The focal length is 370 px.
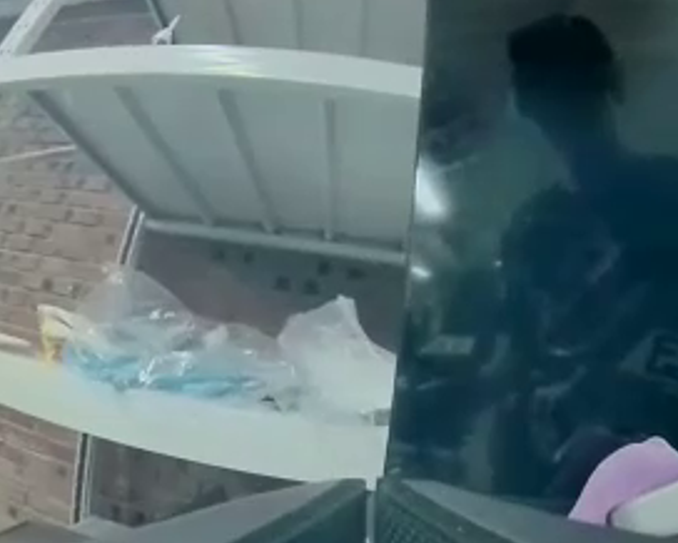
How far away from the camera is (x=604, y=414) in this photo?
0.229 metres

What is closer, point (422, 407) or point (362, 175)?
point (422, 407)

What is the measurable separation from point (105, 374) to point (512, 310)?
37.3 cm

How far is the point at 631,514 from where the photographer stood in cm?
14.9

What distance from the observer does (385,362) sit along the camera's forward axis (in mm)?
449

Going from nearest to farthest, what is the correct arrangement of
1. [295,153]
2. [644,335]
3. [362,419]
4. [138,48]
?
[644,335] < [362,419] < [138,48] < [295,153]

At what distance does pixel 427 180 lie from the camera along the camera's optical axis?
11.79 inches

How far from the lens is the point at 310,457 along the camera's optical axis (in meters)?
0.311

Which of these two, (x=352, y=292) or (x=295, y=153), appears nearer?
(x=295, y=153)

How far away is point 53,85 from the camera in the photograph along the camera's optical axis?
0.483 m

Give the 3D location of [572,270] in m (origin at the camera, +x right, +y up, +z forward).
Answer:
(0.179, 0.003, 0.259)

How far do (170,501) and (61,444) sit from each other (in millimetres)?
407

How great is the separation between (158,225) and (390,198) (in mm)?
720

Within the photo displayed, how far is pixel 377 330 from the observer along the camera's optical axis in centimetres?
105.6

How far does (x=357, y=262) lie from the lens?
1119 millimetres

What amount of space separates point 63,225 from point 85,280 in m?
0.257

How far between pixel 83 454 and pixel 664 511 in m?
1.207

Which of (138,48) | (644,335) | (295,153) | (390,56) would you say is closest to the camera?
(644,335)

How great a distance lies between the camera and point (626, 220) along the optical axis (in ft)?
0.844

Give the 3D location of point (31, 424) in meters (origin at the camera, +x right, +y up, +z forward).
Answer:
(-1.000, -0.472, 0.978)

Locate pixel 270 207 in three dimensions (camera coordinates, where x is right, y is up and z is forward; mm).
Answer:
(-171, 159, 931)

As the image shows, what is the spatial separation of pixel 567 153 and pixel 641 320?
0.152 meters

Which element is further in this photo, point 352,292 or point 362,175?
point 352,292
